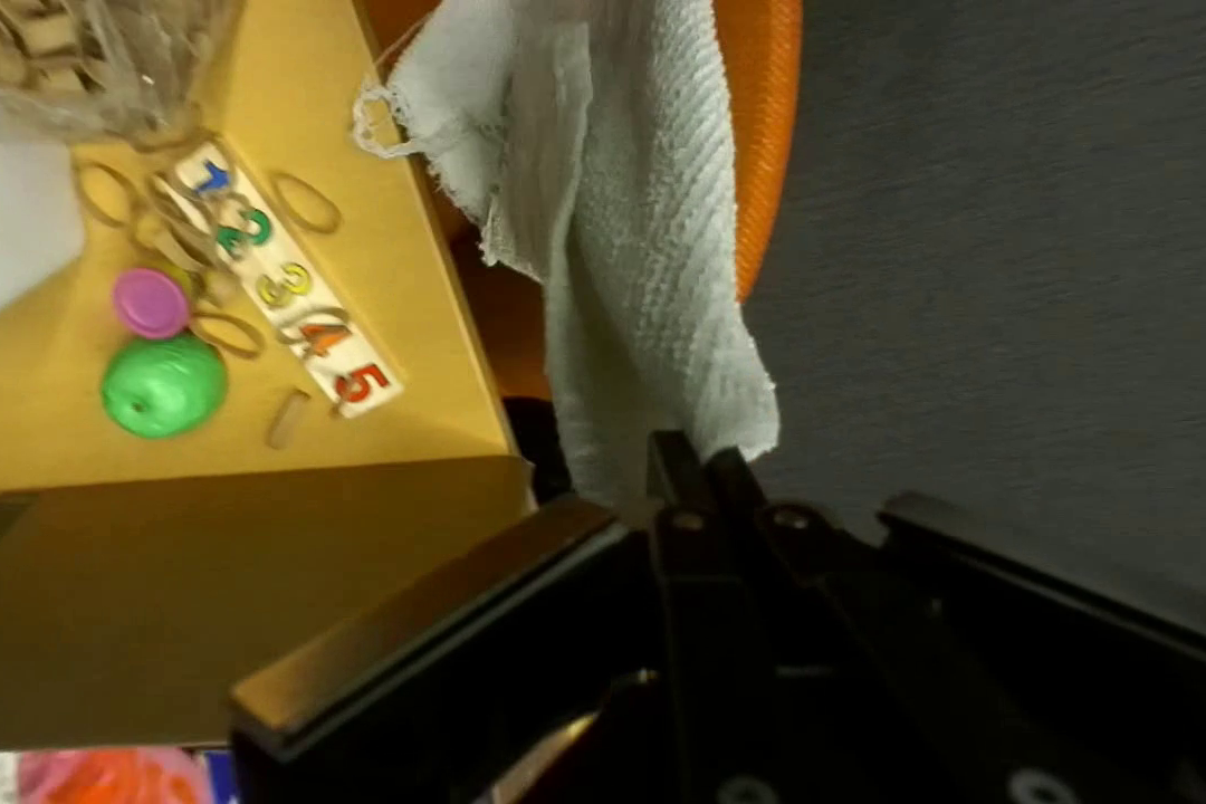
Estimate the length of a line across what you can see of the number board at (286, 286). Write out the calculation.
True span ≈ 21.3 cm
Edge pixels: (187, 156), (378, 406)
Span in pixels = √((378 − 187)² + (406 − 156)²) = 315 px
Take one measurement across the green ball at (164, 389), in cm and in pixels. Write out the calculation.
True span ≈ 6.8 cm
Edge pixels: (159, 340), (170, 436)
Span in pixels = √((170 − 159)² + (436 − 340)²) = 97 px
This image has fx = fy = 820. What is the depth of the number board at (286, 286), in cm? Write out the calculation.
Distance from the camera = focal length × true span / span in pixels = 820 × 21.3 / 315 = 55.4 cm
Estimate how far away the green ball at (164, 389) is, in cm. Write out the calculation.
Distance from the camera = focal length × true span / span in pixels = 820 × 6.8 / 97 = 57.5 cm
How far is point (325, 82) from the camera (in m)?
0.523
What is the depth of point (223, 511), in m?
0.621
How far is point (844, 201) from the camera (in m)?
1.317
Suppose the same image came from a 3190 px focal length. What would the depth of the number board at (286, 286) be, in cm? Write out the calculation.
Distance from the camera = focal length × true span / span in pixels = 3190 × 21.3 / 315 = 215.7 cm
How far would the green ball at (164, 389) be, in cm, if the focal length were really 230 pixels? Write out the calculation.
Distance from the camera = focal length × true span / span in pixels = 230 × 6.8 / 97 = 16.1 cm
